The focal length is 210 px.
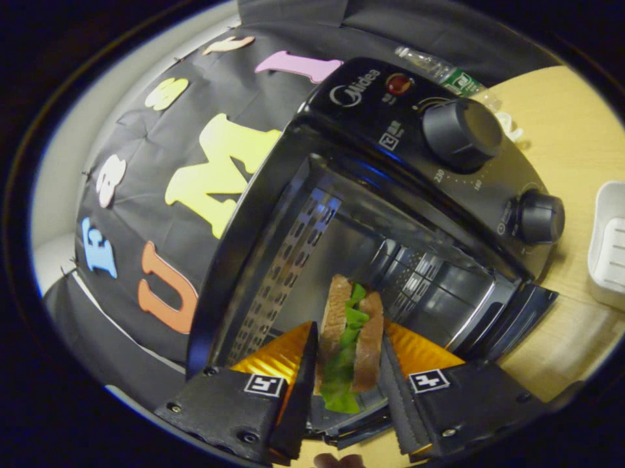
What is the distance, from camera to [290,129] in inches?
2.82

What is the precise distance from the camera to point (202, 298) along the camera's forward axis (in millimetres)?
93

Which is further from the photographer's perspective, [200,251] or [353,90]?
[200,251]

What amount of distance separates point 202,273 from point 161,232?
0.212 metres

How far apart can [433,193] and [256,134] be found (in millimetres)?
584

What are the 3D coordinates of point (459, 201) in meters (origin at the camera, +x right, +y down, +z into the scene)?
(0.055, -0.015, 0.065)

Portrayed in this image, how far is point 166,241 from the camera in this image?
20.78 inches

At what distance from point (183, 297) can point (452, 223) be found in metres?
0.664

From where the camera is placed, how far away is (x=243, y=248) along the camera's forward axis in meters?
0.092

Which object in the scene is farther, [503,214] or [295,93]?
[295,93]

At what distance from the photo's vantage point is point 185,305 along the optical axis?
50.8cm

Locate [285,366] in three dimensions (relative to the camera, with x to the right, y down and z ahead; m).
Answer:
(-0.015, 0.067, 0.076)

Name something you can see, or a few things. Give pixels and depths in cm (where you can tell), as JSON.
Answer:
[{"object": "open oven", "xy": [377, 195]}, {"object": "sandwich", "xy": [351, 338], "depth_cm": 10.9}]

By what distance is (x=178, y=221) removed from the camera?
54.0cm

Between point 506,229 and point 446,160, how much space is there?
0.163 feet

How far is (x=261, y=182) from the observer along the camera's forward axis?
81mm

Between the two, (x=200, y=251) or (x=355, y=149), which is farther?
(x=200, y=251)

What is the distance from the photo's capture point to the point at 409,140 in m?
0.064
